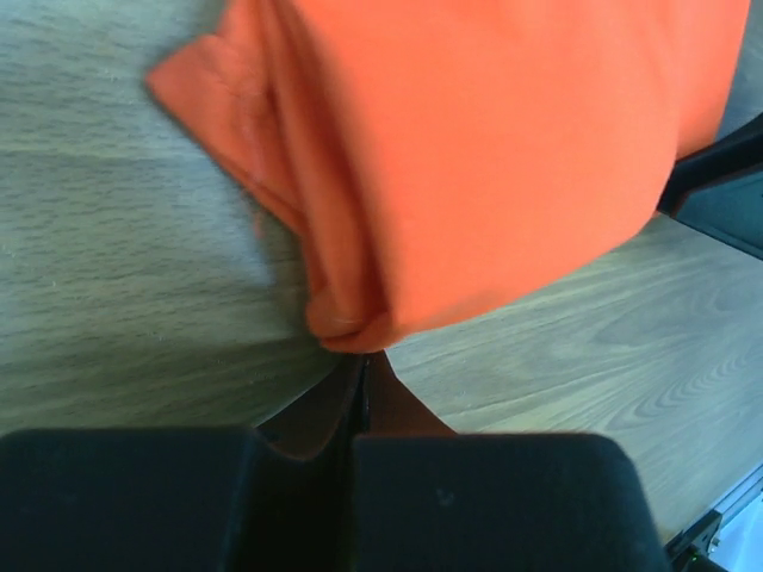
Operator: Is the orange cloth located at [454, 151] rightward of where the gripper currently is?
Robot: yes
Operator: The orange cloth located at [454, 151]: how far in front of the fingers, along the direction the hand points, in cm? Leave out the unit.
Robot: 3
